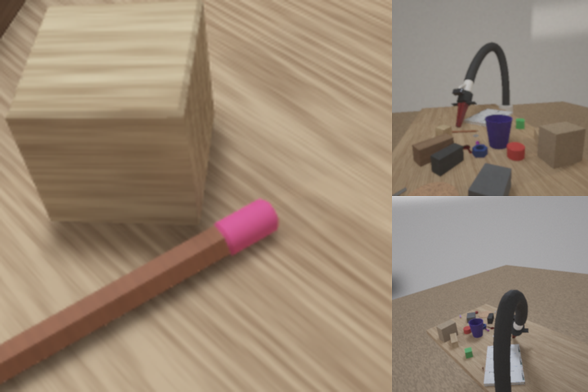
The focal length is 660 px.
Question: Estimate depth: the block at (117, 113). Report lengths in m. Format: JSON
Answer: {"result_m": 0.140}

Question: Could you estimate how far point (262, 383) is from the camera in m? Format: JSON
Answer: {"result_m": 0.141}

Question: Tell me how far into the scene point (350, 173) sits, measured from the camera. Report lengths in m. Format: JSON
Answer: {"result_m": 0.175}

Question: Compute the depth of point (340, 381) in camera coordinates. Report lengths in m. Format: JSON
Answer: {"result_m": 0.139}

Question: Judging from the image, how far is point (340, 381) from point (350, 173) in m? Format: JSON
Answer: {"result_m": 0.057}

